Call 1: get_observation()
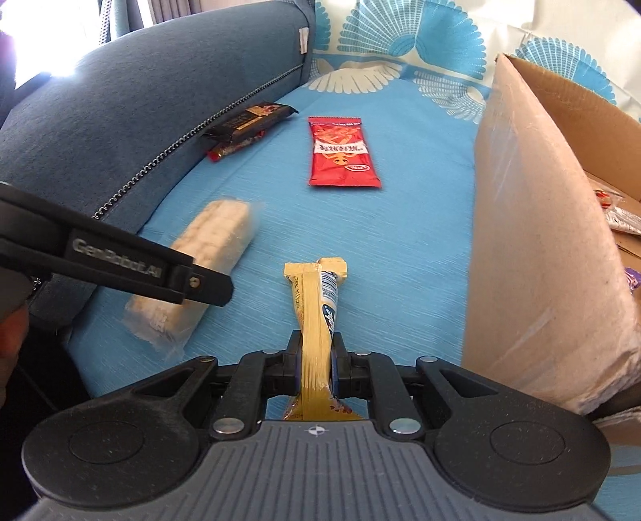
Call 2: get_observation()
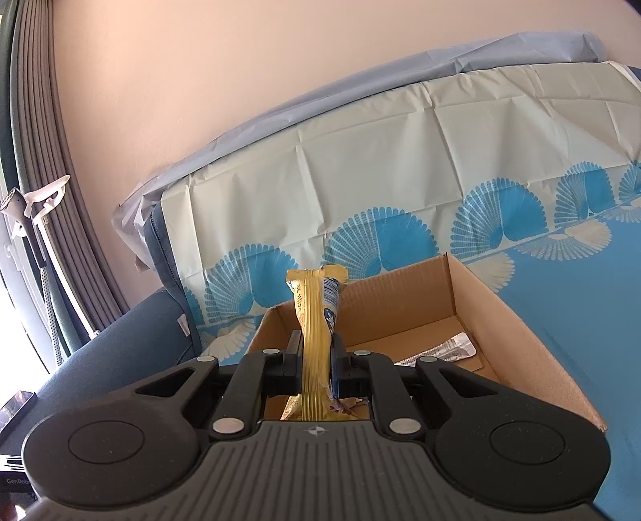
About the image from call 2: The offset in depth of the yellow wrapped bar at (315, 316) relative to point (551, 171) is -41cm.
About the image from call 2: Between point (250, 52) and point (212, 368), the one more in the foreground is point (212, 368).
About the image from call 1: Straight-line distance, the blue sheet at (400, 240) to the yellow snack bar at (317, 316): 12cm.
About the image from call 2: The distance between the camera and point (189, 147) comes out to 82cm.
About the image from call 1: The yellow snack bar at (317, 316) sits 13cm from the camera.
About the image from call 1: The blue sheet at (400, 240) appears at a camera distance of 23cm.
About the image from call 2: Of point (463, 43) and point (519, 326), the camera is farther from point (463, 43).
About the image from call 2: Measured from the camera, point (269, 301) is 68cm away.
